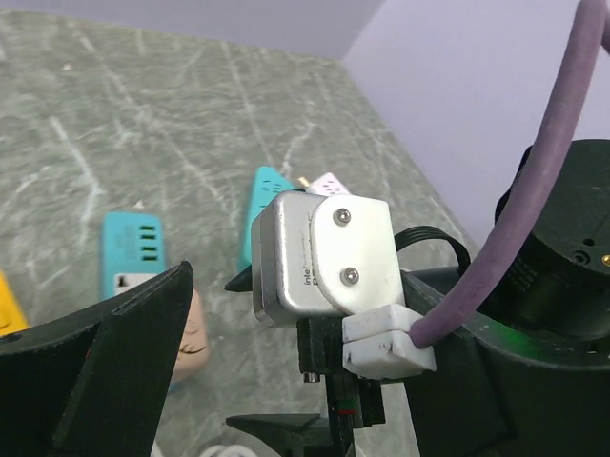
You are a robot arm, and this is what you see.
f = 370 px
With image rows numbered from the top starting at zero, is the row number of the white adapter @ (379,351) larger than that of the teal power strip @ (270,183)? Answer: yes
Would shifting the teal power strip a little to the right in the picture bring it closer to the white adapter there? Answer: yes
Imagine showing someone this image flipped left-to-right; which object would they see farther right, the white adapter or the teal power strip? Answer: the teal power strip
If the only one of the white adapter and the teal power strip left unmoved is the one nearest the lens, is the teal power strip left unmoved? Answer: no
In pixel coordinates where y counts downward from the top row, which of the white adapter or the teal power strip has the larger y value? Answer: the white adapter
